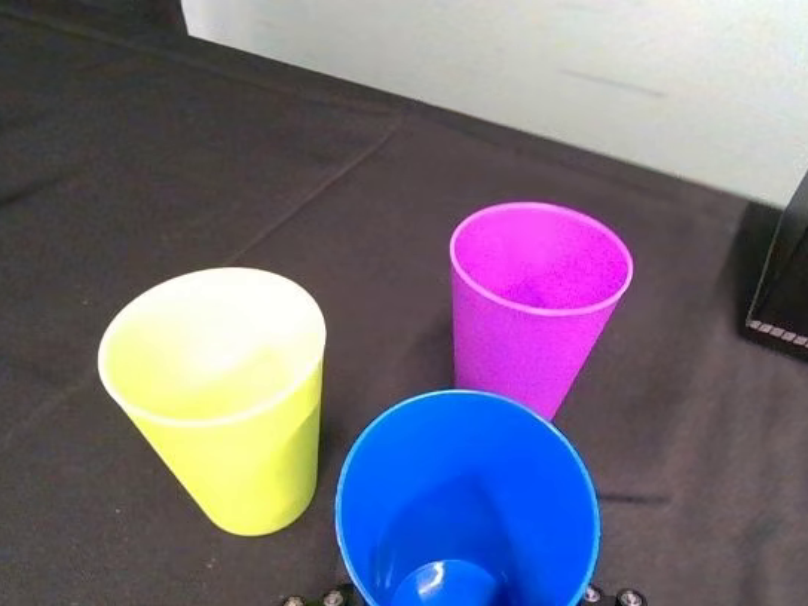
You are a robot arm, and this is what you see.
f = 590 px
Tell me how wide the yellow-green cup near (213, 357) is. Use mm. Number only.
60
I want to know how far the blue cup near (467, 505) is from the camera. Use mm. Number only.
181
